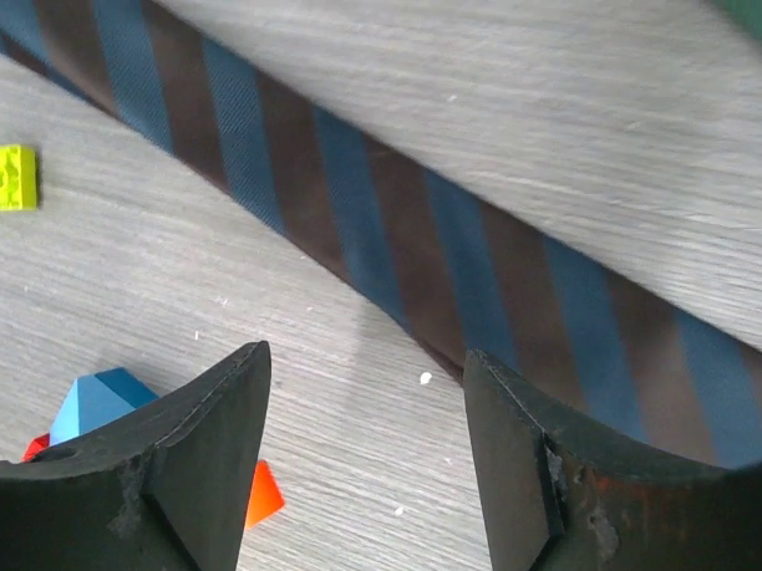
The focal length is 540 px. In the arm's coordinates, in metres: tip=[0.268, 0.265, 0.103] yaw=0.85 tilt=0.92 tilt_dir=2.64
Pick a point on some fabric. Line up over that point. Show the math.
Fabric: at (475, 280)
Where the gripper would land: (424, 339)
Error right in the picture ≈ 0.021 m
Error up in the picture ≈ 0.026 m
Picture right, in the arm's axes = (cos(yaw), sin(yaw)) = (cos(0.85), sin(0.85)) = (0.660, 0.751)
Picture up, in the arm's axes = (-sin(yaw), cos(yaw)) = (-0.751, 0.660)
Move = error right × picture right + error up × picture up = 0.021 × (0.660, 0.751) + 0.026 × (-0.751, 0.660) = (-0.006, 0.033) m
Target = tip + move = (0.268, 0.265) + (-0.006, 0.033) = (0.262, 0.298) m
Length of the move = √((-0.006)² + 0.033²) = 0.034 m
Lined up already (within 0.02 m)? 0.034 ≥ 0.02, so no
